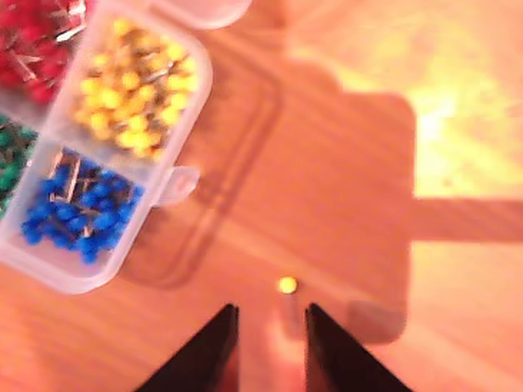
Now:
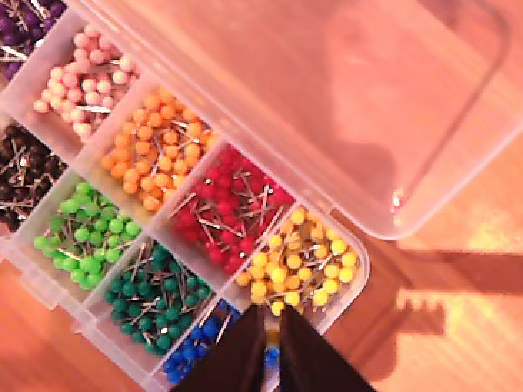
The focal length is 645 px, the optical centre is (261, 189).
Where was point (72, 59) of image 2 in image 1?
out of view
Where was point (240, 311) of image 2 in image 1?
[89, 153]
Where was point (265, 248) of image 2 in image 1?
[92, 71]
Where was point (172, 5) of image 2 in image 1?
out of view
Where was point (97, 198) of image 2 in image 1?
out of view
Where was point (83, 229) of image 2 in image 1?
out of view
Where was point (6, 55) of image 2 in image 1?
out of view
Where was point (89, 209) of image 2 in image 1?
out of view
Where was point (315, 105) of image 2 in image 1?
out of view
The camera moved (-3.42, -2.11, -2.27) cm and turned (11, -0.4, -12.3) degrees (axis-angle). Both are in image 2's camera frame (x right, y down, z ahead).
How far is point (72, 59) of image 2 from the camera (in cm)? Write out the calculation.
Same point in image 1: out of view, so can't triangulate
Depth by eye ≈ 17.5 cm
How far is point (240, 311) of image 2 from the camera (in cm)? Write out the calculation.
Same point in image 1: (89, 153)
Lens distortion: small
Without the rotation = (89, 153) rotated by (-11, 0.4, 12.3) degrees = (92, 241)
Shift in x = 92 - 240 = -148 px
Pixels from centre = 92 - 261 = -169 px
Depth = (focal length · move right - pixels from centre · move ahead) / shift = (645 · (-3.42) - (-169) · (-2.27)) / (-148) = (-2205.9 - 383.63) / (-148) = -2589.53 / (-148) = 17.5 cm
